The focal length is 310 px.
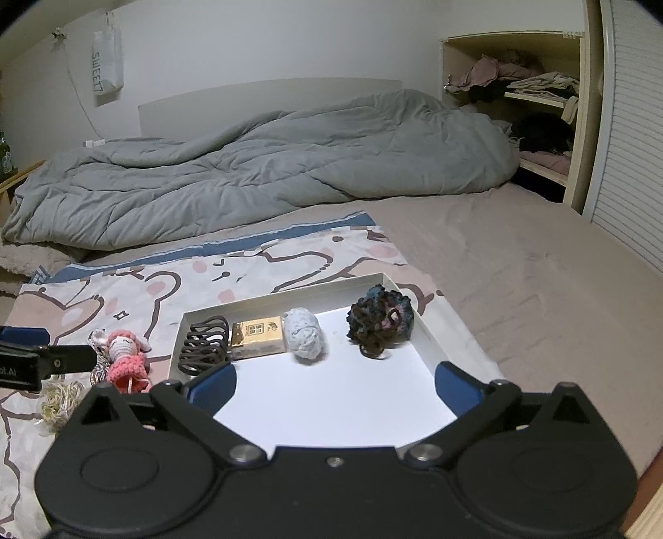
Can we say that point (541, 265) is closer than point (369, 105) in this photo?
Yes

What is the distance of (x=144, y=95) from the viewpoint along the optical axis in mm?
920

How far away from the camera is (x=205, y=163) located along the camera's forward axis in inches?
36.88

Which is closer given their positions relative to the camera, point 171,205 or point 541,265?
point 541,265

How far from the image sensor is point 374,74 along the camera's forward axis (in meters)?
1.15

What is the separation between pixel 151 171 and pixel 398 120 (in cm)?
92.7

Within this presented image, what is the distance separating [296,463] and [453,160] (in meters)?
1.05

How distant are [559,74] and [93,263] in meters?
1.66

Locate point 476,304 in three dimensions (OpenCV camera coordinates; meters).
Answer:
(0.239, 0.029, 0.498)

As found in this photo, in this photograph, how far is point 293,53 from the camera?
1.02m

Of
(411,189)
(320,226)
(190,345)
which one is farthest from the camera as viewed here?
(411,189)

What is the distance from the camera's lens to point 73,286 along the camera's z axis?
1.770 feet

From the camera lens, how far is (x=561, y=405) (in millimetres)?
68

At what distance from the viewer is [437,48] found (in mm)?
1113

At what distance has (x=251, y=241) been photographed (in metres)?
0.69

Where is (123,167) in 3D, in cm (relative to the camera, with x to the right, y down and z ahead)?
(-76.7, -43.0, 84.4)

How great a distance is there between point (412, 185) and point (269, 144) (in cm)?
50.3

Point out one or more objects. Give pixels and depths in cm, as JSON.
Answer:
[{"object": "grey duvet", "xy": [269, 174], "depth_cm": 82.0}, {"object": "doll", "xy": [127, 355], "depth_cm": 35.4}]
